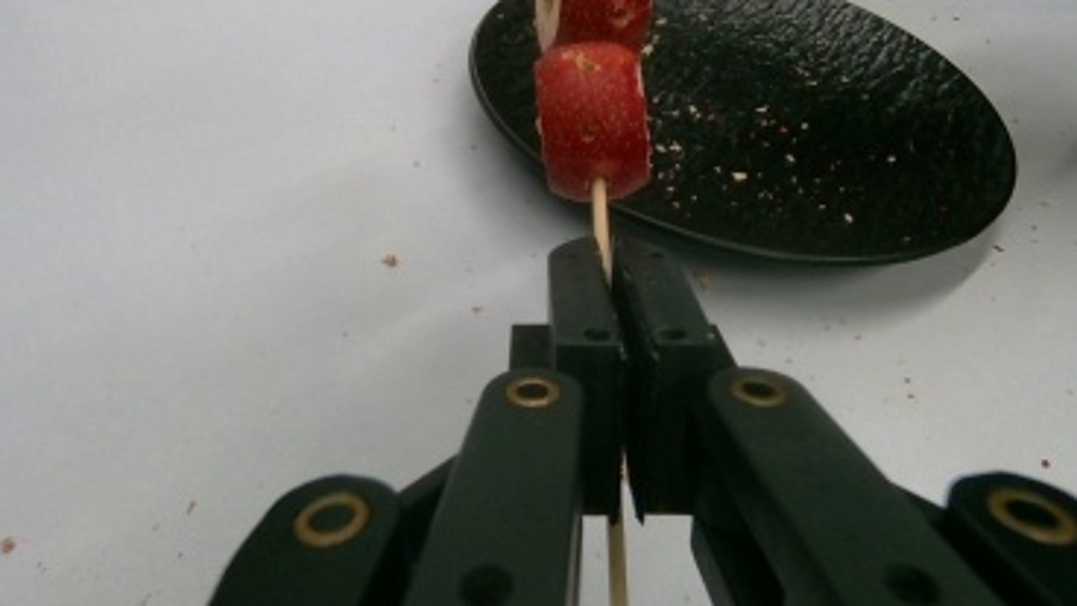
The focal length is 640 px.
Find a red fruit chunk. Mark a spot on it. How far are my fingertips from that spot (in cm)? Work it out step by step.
Where the fingertips would meet: pixel (596, 291), depth ≈ 11.2 cm
Red fruit chunk: pixel (586, 71), depth ≈ 9.8 cm
Ahead = object depth − fingertip depth = 9.8 − 11.2 = -1.4 cm
Right of the fingertips ≈ -0.3 cm
Down from the fingertips ≈ -3.5 cm
Distance = √(ahead² + right² + down²) = √((-1.4)² + (-0.3)² + (-3.5)²) = 3.8 cm
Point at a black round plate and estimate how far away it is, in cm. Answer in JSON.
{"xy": [832, 147], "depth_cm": 24.2}
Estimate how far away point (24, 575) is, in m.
0.127
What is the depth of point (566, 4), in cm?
10.8
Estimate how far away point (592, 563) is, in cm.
13.6
